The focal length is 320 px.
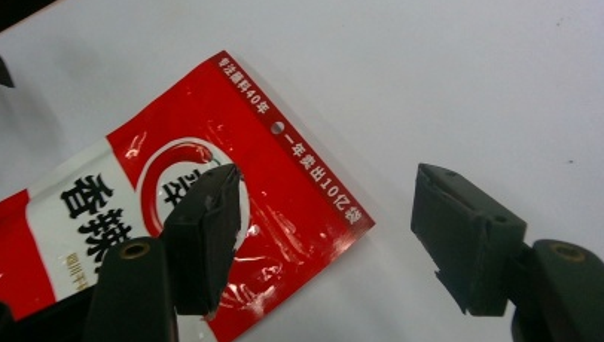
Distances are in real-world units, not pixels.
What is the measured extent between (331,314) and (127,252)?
127 mm

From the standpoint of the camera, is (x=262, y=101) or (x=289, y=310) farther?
(x=262, y=101)

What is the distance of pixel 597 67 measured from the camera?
201mm

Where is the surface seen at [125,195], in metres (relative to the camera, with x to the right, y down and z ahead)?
(-0.109, 0.015, 0.198)

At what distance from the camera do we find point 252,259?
0.175 metres

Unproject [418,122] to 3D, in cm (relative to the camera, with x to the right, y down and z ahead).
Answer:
(7.2, -3.0, 20.1)

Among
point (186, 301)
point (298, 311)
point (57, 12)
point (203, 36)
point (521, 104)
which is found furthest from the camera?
point (57, 12)

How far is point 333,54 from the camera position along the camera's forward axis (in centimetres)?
22.6

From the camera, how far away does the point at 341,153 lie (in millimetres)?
199

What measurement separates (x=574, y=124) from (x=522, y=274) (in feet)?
0.578

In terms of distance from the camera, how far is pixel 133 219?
0.628ft

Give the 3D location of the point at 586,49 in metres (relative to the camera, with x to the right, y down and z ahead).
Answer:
(0.182, -0.078, 0.206)

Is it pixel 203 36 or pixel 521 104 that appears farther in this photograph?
pixel 203 36

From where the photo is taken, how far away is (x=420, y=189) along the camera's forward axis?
0.096m

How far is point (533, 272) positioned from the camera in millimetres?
63

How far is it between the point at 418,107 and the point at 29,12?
0.337 m

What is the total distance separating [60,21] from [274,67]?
0.648 ft

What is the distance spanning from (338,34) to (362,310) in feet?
0.597

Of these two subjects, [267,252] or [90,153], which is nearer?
[267,252]

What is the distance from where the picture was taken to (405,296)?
167 mm

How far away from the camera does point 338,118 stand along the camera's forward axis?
0.208 meters

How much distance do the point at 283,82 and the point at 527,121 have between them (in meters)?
0.154

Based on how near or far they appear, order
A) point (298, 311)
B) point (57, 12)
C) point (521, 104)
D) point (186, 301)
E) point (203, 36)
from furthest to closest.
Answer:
point (57, 12) → point (203, 36) → point (521, 104) → point (298, 311) → point (186, 301)
